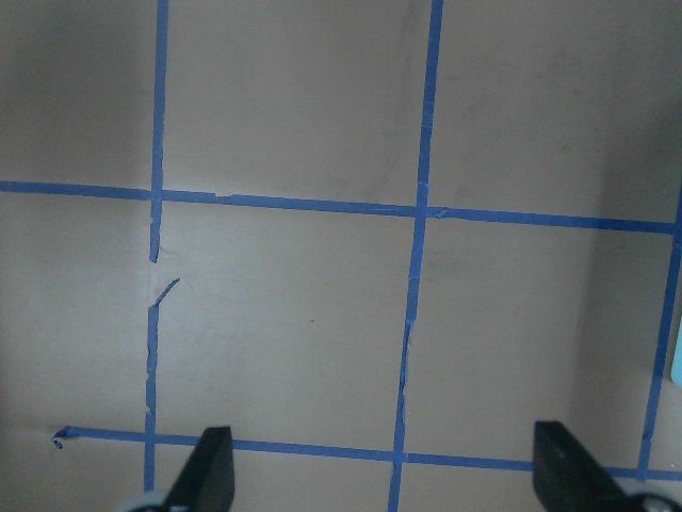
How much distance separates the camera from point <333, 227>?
approximately 45.8 centimeters
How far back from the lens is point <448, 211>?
approximately 45.4 centimeters
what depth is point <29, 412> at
approximately 48.7 centimeters
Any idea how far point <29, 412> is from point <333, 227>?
approximately 35.5 centimeters
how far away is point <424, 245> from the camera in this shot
approximately 45.8 centimeters
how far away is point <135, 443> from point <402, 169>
approximately 37.5 centimeters
